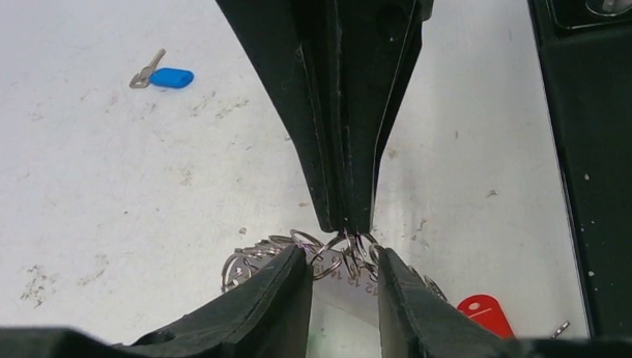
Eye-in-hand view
* **3D distance between the surface at [74, 103] and the surface at [240, 10]:** 414 millimeters
* **depth at the surface at [439, 32]:** 344 millimeters
* **the surface at [240, 10] z-depth:** 112 millimeters
* **distance camera to the surface at [74, 103]:** 463 millimeters
* **distance from camera to the surface at [132, 119]:** 412 millimeters
* **depth reading for the surface at [122, 169]:** 375 millimeters
* **the surface at [471, 36] distance from lens:** 329 millimeters
* **range to the surface at [170, 274]:** 293 millimeters
